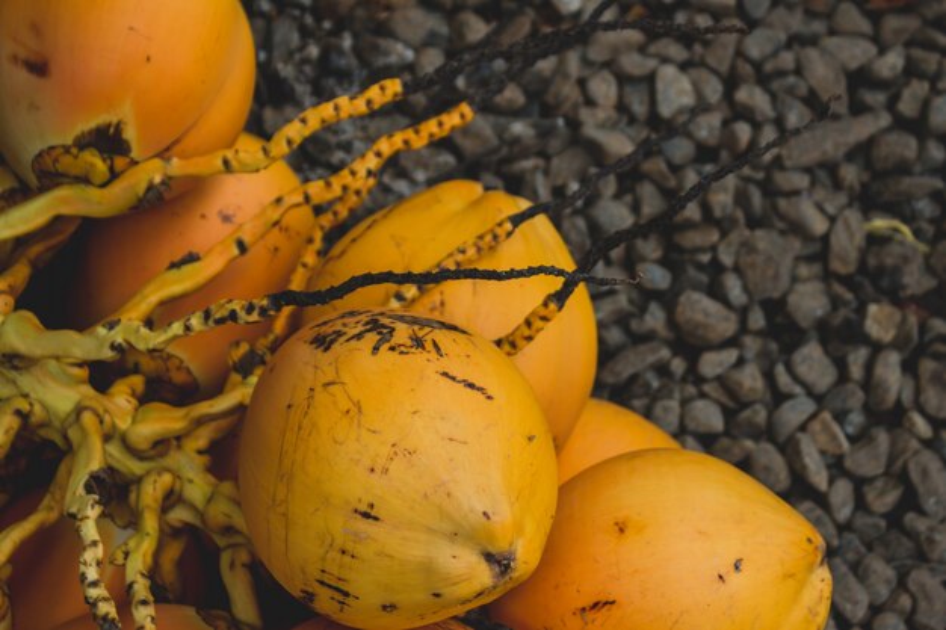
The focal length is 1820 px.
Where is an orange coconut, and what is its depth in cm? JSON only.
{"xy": [478, 299], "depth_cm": 102.6}
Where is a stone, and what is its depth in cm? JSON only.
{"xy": [833, 139], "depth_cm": 135.0}
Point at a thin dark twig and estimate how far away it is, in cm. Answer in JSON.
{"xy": [423, 280], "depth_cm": 93.9}
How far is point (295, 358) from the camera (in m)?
0.935
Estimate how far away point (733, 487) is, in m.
0.991
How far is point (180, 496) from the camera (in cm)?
99.6
